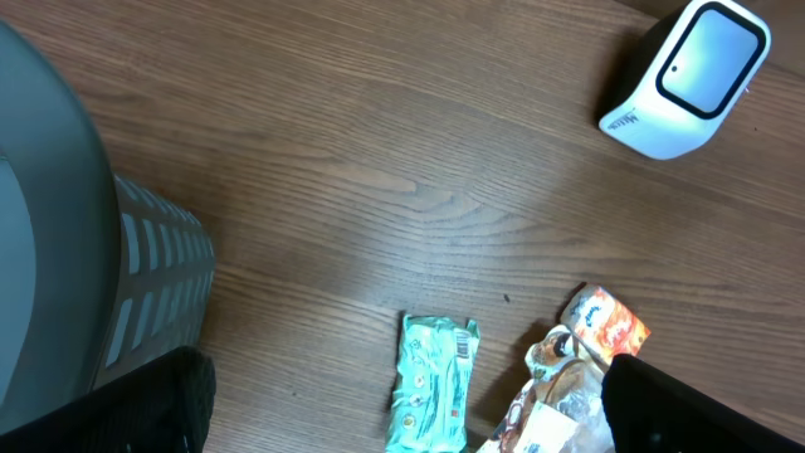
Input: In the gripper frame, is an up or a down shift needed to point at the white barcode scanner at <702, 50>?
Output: up
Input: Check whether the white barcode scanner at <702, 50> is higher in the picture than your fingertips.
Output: yes
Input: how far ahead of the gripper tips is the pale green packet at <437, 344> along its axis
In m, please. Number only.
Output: 0.214
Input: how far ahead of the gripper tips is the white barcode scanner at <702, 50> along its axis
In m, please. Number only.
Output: 0.321
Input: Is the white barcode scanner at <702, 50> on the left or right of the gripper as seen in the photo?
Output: right
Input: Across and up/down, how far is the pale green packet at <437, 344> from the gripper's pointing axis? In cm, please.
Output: right: 3.0; down: 18.4
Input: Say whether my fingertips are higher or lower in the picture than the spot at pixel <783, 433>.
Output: higher
